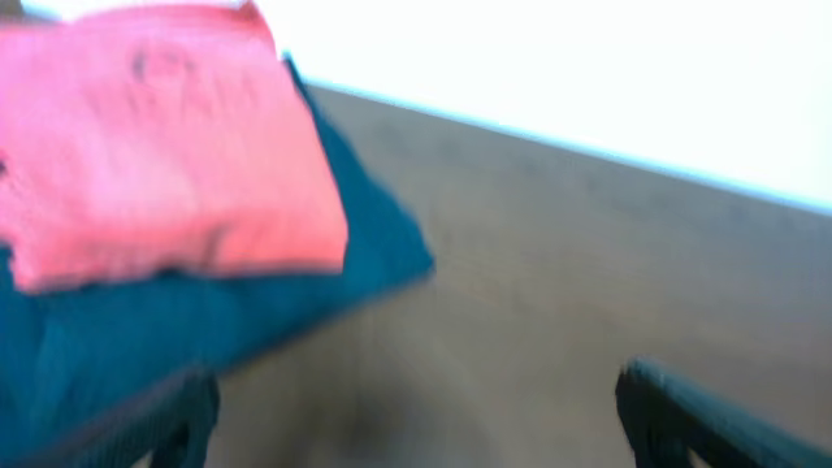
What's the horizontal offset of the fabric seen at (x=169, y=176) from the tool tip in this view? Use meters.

left 0.128 meters

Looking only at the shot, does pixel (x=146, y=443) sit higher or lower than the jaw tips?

lower

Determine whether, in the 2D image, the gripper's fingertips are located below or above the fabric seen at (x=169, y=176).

below

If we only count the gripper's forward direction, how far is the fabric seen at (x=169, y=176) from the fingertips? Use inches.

5.3 inches

